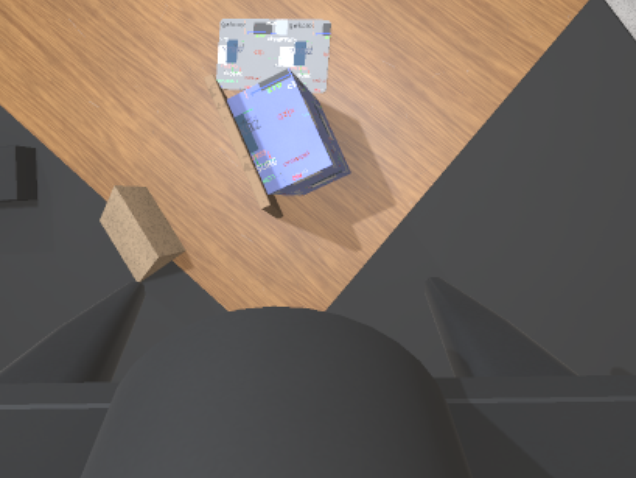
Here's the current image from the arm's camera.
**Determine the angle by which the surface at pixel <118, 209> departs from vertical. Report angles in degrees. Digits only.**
44

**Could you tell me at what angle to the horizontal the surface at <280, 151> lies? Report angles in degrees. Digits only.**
0

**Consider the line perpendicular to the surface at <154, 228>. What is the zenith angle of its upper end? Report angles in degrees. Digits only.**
90

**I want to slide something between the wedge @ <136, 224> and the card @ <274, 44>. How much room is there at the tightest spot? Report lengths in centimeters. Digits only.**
10

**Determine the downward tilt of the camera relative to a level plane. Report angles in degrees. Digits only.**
80

